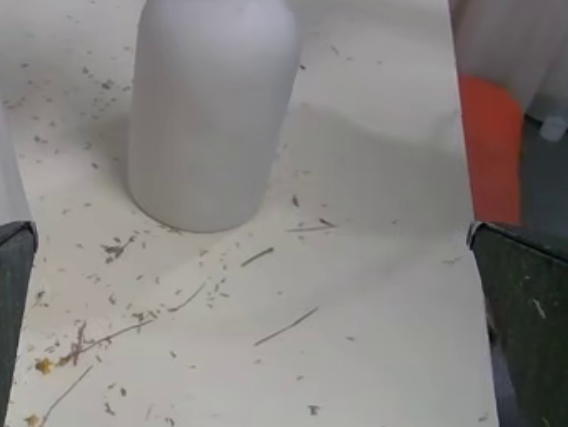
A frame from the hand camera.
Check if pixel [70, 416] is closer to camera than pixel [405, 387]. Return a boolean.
true
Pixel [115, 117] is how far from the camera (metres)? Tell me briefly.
Around 0.388 m.
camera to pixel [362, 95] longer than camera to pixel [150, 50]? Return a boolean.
true
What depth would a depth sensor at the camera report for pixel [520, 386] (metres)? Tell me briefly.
Depth: 0.095 m.
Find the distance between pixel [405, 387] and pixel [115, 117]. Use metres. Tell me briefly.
Around 0.224 m, point to point.
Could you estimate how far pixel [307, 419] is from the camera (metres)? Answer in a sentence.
I'd estimate 0.263 m.
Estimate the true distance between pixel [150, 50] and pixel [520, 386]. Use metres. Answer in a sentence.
I get 0.224 m.
